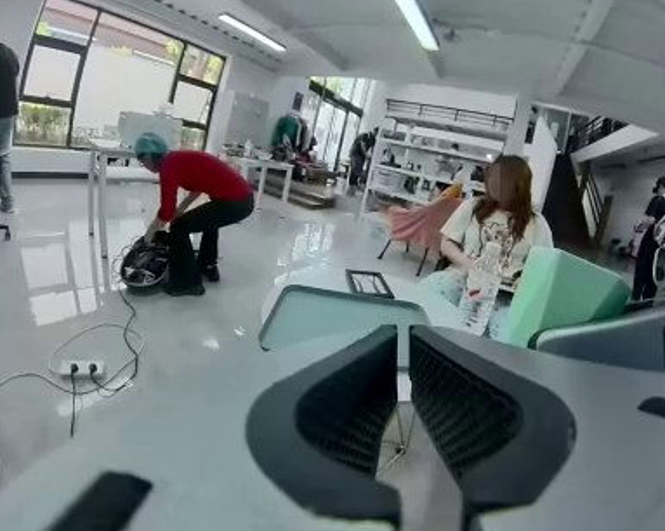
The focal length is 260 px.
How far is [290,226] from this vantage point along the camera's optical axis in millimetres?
3387

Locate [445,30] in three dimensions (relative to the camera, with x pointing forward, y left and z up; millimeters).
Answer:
(1997, -1155, 2634)

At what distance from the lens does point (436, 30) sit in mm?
2062

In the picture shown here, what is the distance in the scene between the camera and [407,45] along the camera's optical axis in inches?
108.74

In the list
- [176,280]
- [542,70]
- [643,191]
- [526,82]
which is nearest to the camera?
[176,280]

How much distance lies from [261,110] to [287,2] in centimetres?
258.3

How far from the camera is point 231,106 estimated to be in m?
4.344

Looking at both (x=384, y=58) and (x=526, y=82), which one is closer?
(x=526, y=82)

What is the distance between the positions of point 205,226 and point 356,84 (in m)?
4.583

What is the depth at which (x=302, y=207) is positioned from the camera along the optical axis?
439.2 cm

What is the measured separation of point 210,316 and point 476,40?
12.661ft

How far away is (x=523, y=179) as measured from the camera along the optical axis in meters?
0.946

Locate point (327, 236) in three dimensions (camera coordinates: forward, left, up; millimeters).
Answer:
(3275, 70, 347)

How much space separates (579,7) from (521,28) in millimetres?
730

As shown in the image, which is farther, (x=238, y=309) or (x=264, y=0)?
(x=264, y=0)

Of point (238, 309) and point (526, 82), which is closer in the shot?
point (238, 309)

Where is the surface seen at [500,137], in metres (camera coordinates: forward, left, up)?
(2.905, -2.364, 1.764)

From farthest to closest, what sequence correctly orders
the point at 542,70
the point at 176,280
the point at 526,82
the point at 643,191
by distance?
1. the point at 643,191
2. the point at 526,82
3. the point at 542,70
4. the point at 176,280

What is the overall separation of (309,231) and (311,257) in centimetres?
80.7

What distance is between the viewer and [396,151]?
364.4cm

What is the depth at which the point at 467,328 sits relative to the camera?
0.505 metres

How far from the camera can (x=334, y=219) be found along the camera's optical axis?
405.8 centimetres

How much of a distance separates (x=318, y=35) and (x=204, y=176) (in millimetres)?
3472
